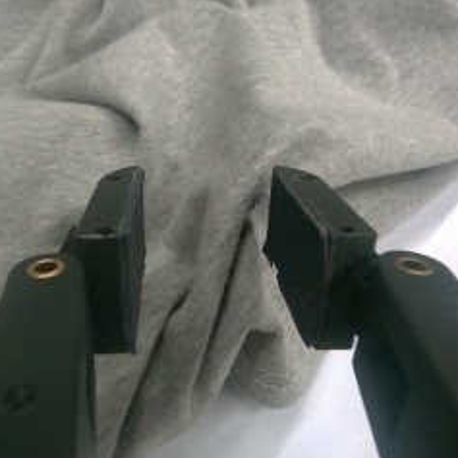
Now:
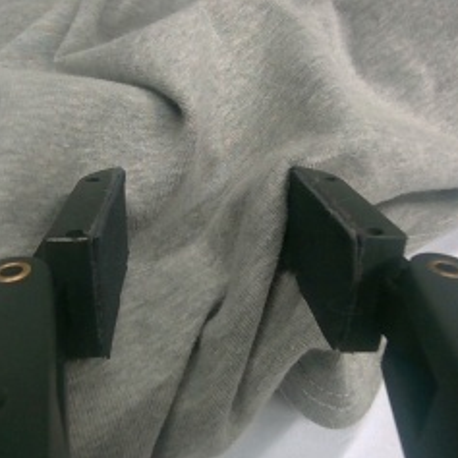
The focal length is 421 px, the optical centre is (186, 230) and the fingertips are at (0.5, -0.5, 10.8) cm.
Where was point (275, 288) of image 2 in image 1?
[230, 286]
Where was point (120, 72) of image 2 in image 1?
[81, 93]
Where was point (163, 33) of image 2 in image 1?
[116, 54]
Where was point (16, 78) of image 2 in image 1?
out of view
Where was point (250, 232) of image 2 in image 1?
[208, 232]
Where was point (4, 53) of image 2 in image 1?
out of view
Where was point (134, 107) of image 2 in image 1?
[93, 124]
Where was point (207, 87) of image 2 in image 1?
[164, 100]
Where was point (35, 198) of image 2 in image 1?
[4, 212]
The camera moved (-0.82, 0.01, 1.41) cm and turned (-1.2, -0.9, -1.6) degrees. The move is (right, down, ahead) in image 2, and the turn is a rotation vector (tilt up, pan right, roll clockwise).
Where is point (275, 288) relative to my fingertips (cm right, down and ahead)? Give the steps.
Same point in image 1: (230, 286)
Lens distortion: small
With the camera's turn undone = (230, 286) rotated by (1.2, 0.9, 1.6) degrees = (235, 278)
Shift in x = 235 − 275 = -40 px
Pixels from centre = 235 − 186 = 49 px
Depth = (focal length × move right − pixels from centre × move ahead) ÷ shift = (421 × (-0.82) − 49 × 1.41) ÷ (-40) = (-345.22 − 69.09) ÷ (-40) = -414.31 ÷ (-40) = 10.4 cm
Right of the camera = (x − centre x) × depth ÷ focal length = (275 − 186) × 10.4 ÷ 421 = 2.2 cm
Down from the camera = (y − centre y) × depth ÷ focal length = (288 − 230) × 10.4 ÷ 421 = 1.4 cm
From the fingertips = (right, down, depth) − fingertips = (2.2, 1.4, 10.4) − (0.5, -0.5, 10.8) = (1.7, 1.9, -0.4) cm
If I closed now, would that point be between the fingertips? maybe
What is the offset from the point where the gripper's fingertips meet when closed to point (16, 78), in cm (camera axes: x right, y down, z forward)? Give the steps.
Same point in image 1: out of view, so can't triangulate
Estimated depth ≈ 12.9 cm
Right of the camera = (x − centre x) × depth ÷ focal length = (16 − 186) × 12.9 ÷ 421 = -5.2 cm
Down from the camera = (y − centre y) × depth ÷ focal length = (78 − 230) × 12.9 ÷ 421 = -4.7 cm
From the fingertips = (right, down, depth) − fingertips = (-5.2, -4.7, 12.9) − (0.5, -0.5, 10.8) = (-5.7, -4.2, 2.1) cm
If I closed now, would that point be between the fingertips? no
